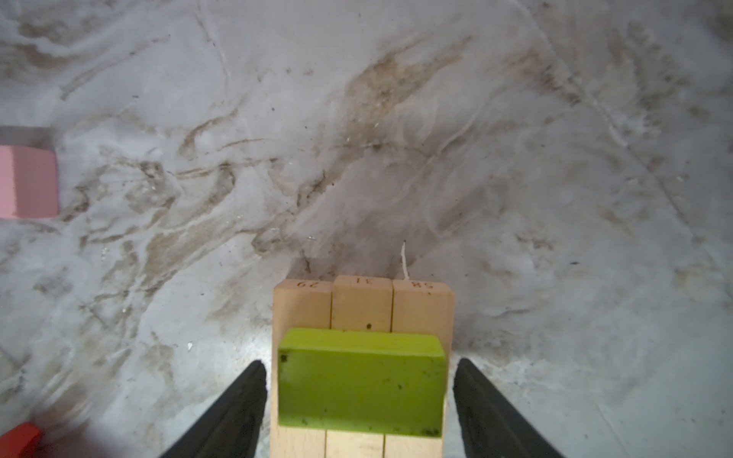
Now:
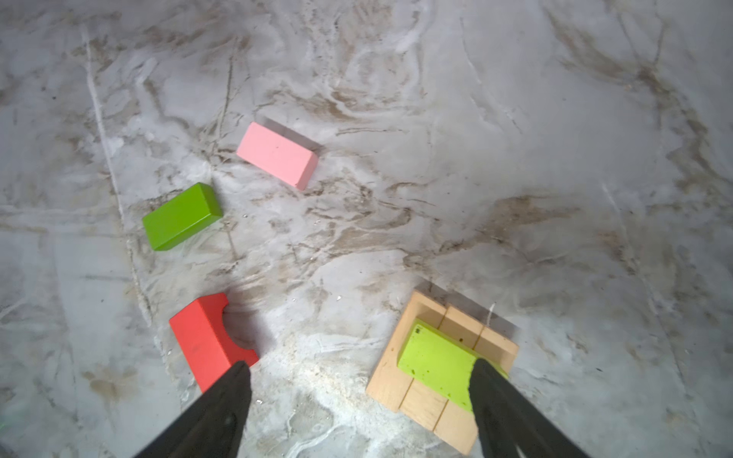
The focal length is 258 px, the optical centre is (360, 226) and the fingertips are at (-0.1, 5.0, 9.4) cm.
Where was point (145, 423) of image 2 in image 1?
out of view
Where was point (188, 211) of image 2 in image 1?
out of view
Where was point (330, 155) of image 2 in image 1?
[70, 138]
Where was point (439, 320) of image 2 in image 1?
[327, 313]
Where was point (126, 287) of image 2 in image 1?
out of view
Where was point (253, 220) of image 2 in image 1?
[10, 297]
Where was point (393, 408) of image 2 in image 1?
out of view
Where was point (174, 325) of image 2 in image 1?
out of view
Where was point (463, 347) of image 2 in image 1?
[374, 339]
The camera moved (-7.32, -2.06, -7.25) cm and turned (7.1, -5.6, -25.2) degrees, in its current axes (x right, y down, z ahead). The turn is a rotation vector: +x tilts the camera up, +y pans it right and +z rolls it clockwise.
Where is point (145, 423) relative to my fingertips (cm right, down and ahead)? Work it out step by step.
Same point in image 1: out of view, so can't triangulate
Depth by eye: about 21.8 cm
Right of the camera: about -18.3 cm
Down from the camera: about 15.6 cm
From the fingertips = (right, down, depth) - fingertips = (-18.3, 15.6, 21.8) - (-0.1, 5.0, 9.4) = (-18.2, 10.6, 12.4) cm
Is that point where the fingertips would close? no
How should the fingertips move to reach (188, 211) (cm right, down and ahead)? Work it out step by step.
Same point in image 1: out of view, so can't triangulate
Depth by eye: about 21.1 cm
Right of the camera = (x - centre x) * depth / focal length = (188 - 360) * 21.1 / 258 = -14.1 cm
Down from the camera = (y - centre y) * depth / focal length = (211 - 226) * 21.1 / 258 = -1.2 cm
From the fingertips = (right, down, depth) - fingertips = (-14.1, -1.2, 21.1) - (-0.1, 5.0, 9.4) = (-14.0, -6.2, 11.7) cm
Is that point where the fingertips would close? no
